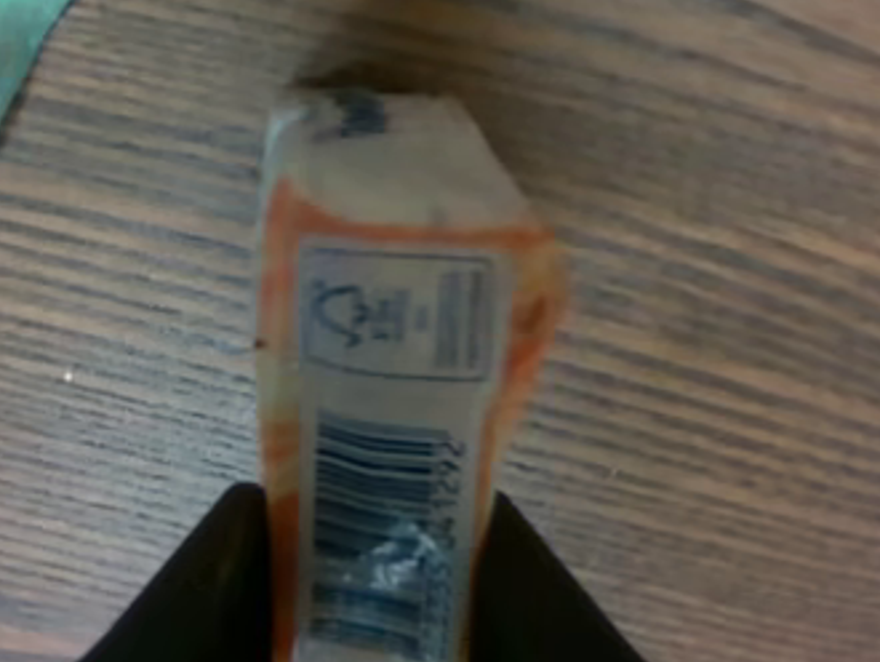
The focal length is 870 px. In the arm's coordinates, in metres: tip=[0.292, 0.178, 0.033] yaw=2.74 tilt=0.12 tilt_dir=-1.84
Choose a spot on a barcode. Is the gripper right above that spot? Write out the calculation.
Barcode: pixel (388, 471)
Where the gripper would land: (374, 530)
Offset right in the picture ≈ 0.002 m
Offset up in the picture ≈ 0.017 m
Picture right, in the arm's axes = (cos(yaw), sin(yaw)) = (cos(2.74), sin(2.74)) = (-0.920, 0.391)
Picture up, in the arm's axes = (-sin(yaw), cos(yaw)) = (-0.391, -0.920)
Move = offset right · picture right + offset up · picture up = 0.002 · (-0.920, 0.391) + 0.017 · (-0.391, -0.920) = (-0.008, -0.015) m
New position = tip + move = (0.292, 0.178) + (-0.008, -0.015) = (0.284, 0.163) m
Length of the move = √((-0.008)² + (-0.015)²) = 0.017 m
Lined up (within 0.02 m)? 0.017 < 0.02, so yes
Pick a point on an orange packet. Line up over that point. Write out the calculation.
Orange packet: pixel (412, 257)
Where the gripper would land: (374, 530)
Offset right in the picture ≈ 0.003 m
Offset up in the picture ≈ 0.036 m
Picture right, in the arm's axes = (cos(yaw), sin(yaw)) = (cos(2.74), sin(2.74)) = (-0.920, 0.391)
Picture up, in the arm's axes = (-sin(yaw), cos(yaw)) = (-0.391, -0.920)
Move = offset right · picture right + offset up · picture up = 0.003 · (-0.920, 0.391) + 0.036 · (-0.391, -0.920) = (-0.017, -0.032) m
New position = tip + move = (0.292, 0.178) + (-0.017, -0.032) = (0.275, 0.146) m
Length of the move = √((-0.017)² + (-0.032)²) = 0.036 m
Lined up before moving (within 0.02 m)? 0.036 ≥ 0.02, so no
